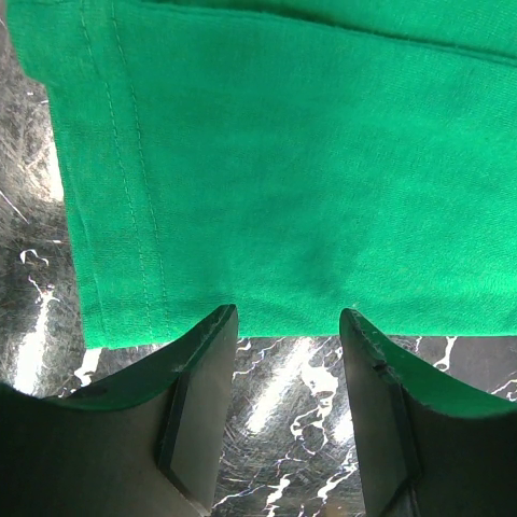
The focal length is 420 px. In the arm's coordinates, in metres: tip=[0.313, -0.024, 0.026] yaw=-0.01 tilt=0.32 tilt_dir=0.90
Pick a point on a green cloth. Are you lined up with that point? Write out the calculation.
Green cloth: at (417, 164)
Where the gripper would land: (281, 293)
Gap right in the image ≈ 0.044 m
Gap up in the image ≈ 0.050 m
Image right, in the arm's axes = (cos(yaw), sin(yaw)) = (cos(-0.01), sin(-0.01)) = (1.000, -0.010)
Image up, in the arm's axes = (-sin(yaw), cos(yaw)) = (0.010, 1.000)
Move = gap right × image right + gap up × image up = 0.044 × (1.000, -0.010) + 0.050 × (0.010, 1.000) = (0.044, 0.050) m
Goal = tip + move = (0.313, -0.024) + (0.044, 0.050) = (0.357, 0.026) m
Length of the move = √(0.044² + 0.050²) = 0.067 m
Lined up (within 0.02 m)? 0.067 ≥ 0.02, so no
